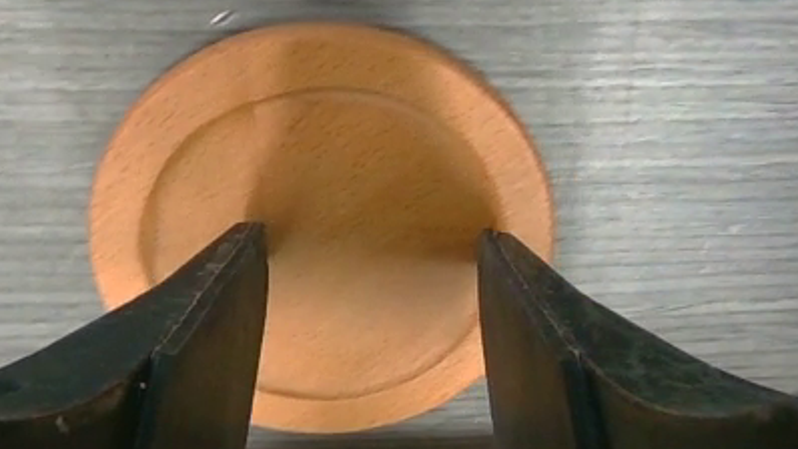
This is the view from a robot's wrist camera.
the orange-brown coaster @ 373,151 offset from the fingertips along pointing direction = 11 mm
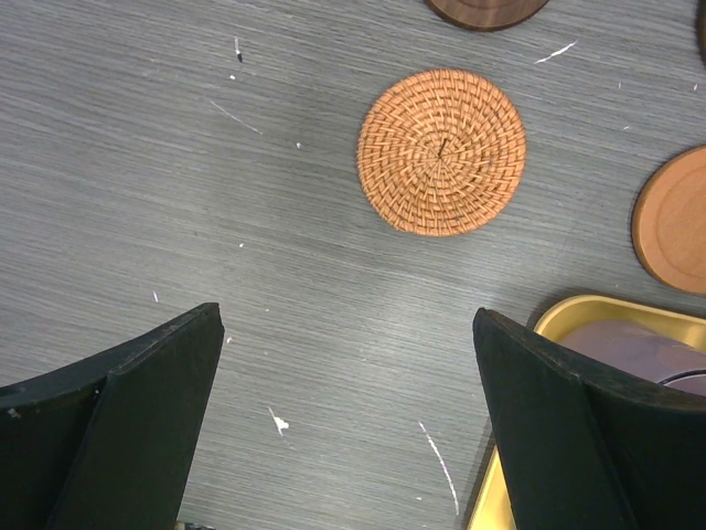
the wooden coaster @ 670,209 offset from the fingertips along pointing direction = 108 mm
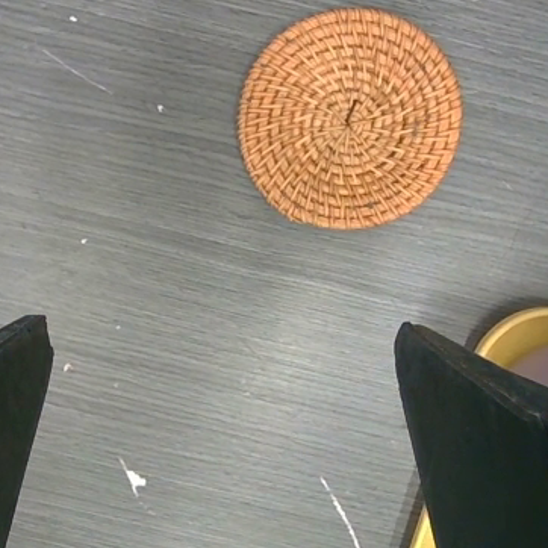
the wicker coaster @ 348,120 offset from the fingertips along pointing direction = 136 mm
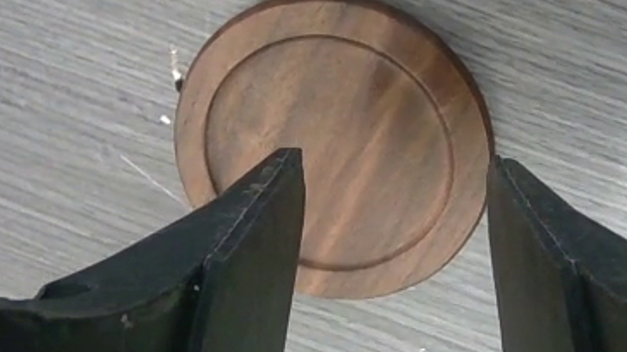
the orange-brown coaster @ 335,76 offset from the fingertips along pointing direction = 33 mm
